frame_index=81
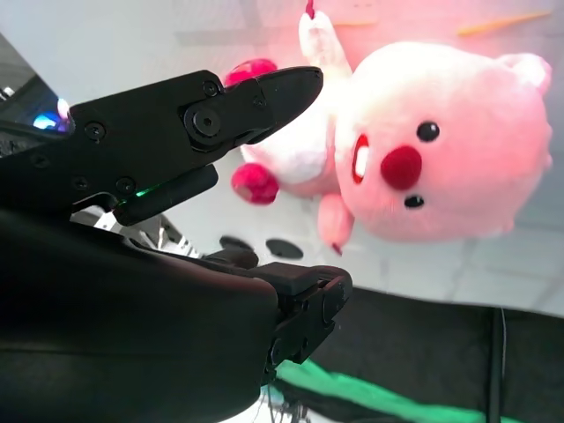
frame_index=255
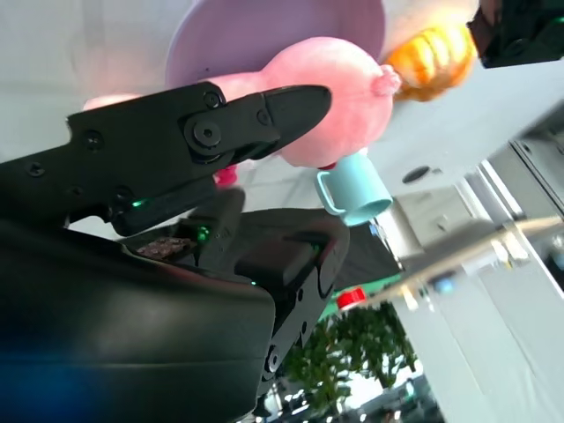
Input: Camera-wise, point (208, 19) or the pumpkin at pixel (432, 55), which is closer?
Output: Point (208, 19).
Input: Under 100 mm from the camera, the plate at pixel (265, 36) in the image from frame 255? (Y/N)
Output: N.
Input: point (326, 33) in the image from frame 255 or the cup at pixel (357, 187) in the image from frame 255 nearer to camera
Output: Point (326, 33) in the image from frame 255.
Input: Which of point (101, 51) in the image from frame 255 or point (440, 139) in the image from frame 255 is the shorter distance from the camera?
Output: Point (101, 51) in the image from frame 255.
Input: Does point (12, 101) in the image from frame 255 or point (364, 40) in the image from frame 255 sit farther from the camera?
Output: Point (364, 40) in the image from frame 255.
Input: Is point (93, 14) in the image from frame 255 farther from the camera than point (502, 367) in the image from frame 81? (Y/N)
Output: N.
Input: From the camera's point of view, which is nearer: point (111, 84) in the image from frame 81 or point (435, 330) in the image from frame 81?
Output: Point (111, 84) in the image from frame 81.
